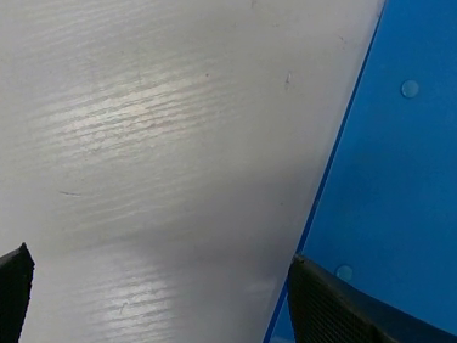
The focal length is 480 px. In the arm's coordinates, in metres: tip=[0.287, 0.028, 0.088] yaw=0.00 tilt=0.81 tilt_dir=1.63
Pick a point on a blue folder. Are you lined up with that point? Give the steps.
Blue folder: pixel (438, 214)
Where the gripper would land, going straight down: (175, 229)
Error right in the image ~ 0.120 m
Error up in the image ~ 0.009 m
Image right, in the arm's axes = (cos(yaw), sin(yaw)) = (cos(0.00), sin(0.00)) = (1.000, 0.000)
Image up, in the arm's axes = (-sin(yaw), cos(yaw)) = (0.000, 1.000)
Move = error right * image right + error up * image up = 0.120 * (1.000, 0.000) + 0.009 * (0.000, 1.000) = (0.120, 0.009) m
Goal = tip + move = (0.287, 0.028) + (0.120, 0.009) = (0.407, 0.037) m
Distance to move = sqrt(0.120**2 + 0.009**2) = 0.120 m
Lined up (within 0.02 m)? 0.120 >= 0.02, so no
